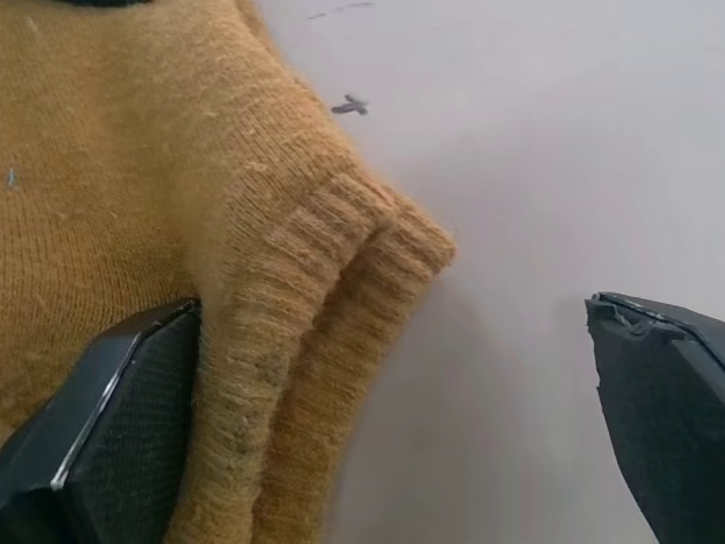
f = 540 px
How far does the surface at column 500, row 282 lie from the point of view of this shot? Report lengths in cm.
11.1 cm
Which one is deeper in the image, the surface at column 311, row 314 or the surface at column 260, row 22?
the surface at column 260, row 22
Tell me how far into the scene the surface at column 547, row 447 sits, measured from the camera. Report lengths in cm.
9.9 cm
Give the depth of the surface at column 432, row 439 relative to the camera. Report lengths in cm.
9.9 cm
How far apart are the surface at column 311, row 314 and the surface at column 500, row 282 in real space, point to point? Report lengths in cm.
4.6 cm
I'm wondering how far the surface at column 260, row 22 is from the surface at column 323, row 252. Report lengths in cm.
8.3 cm
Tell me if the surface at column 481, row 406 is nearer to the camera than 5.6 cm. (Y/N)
N
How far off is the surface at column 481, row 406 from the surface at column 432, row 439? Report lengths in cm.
1.1 cm
